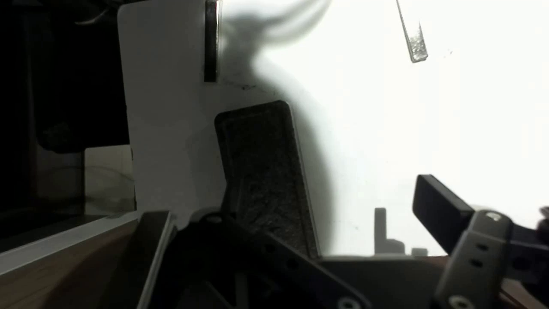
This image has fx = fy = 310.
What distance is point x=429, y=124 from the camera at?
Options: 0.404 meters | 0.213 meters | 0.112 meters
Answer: 0.213 meters
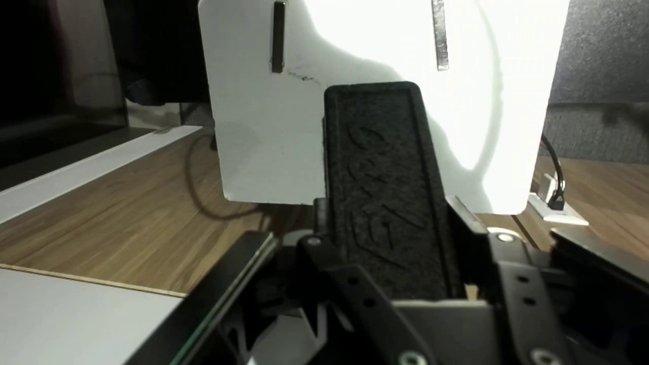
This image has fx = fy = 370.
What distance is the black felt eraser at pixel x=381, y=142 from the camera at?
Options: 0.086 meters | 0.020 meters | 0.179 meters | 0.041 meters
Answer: 0.179 meters
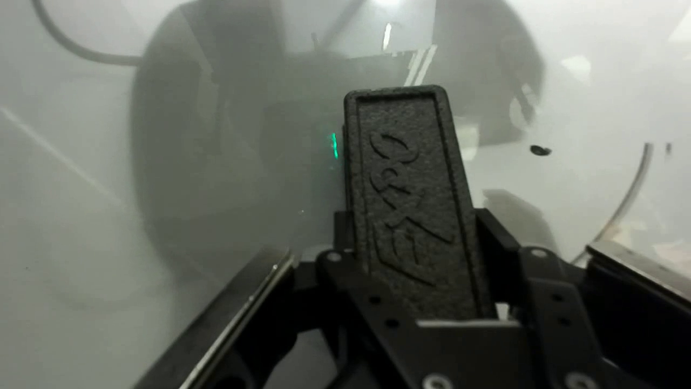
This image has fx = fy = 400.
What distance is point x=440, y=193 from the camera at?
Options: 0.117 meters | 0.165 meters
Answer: 0.165 meters
